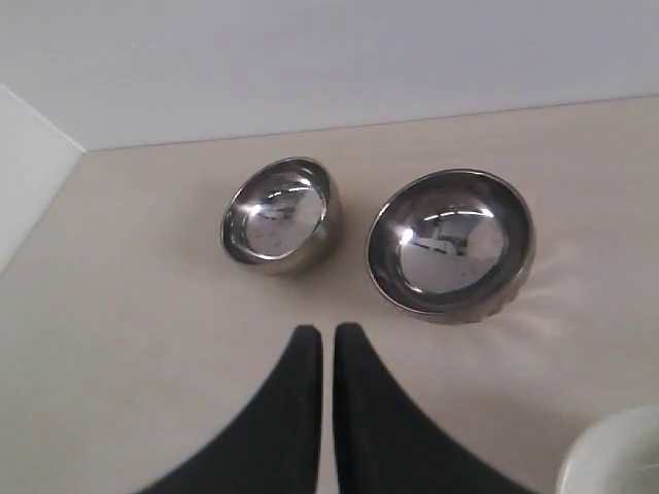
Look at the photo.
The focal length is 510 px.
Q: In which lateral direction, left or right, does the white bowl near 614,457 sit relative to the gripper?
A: right
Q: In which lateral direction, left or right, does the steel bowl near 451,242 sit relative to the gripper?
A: right
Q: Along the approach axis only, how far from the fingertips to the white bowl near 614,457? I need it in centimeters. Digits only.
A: 14.8
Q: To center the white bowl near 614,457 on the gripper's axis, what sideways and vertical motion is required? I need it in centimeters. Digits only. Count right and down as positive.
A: 18.3, 17.8
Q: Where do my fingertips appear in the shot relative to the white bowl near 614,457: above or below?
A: above
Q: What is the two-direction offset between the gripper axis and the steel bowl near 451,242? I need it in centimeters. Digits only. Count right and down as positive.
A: 11.4, 10.0
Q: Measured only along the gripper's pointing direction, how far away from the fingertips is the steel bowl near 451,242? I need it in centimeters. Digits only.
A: 31.6
